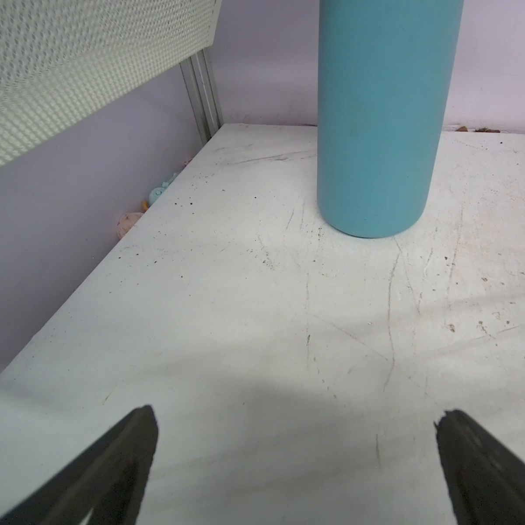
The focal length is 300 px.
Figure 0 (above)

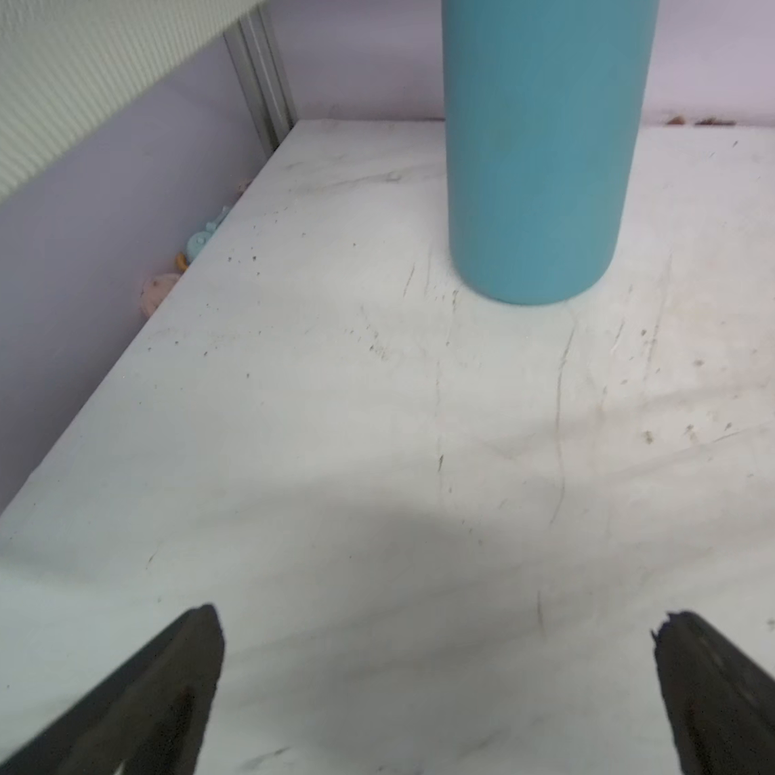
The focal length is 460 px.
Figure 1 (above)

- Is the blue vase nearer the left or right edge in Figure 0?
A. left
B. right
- B.
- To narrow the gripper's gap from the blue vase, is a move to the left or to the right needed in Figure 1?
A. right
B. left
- A.
